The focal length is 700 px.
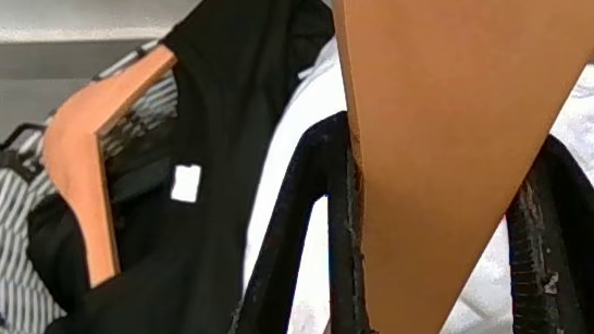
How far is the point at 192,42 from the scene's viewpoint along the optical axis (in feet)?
1.787

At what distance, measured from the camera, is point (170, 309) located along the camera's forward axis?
462 mm

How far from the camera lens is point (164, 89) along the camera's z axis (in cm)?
55.8

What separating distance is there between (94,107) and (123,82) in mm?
28

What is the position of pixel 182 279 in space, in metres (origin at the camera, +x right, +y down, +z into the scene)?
(-0.072, 0.073, 0.468)

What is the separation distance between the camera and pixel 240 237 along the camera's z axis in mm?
470

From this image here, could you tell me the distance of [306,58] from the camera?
531 millimetres

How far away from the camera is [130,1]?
91.4cm

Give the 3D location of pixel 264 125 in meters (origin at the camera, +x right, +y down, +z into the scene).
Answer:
(-0.021, -0.029, 0.506)

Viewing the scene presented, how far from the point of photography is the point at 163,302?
1.523 ft

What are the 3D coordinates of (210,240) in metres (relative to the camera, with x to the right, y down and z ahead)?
(-0.055, 0.049, 0.475)

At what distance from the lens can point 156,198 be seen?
528 millimetres

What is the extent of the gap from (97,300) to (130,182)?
3.74 inches

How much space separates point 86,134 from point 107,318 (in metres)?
0.141

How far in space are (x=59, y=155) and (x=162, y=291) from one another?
0.457 feet

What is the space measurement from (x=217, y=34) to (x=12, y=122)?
0.572m

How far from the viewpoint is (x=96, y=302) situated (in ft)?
1.570
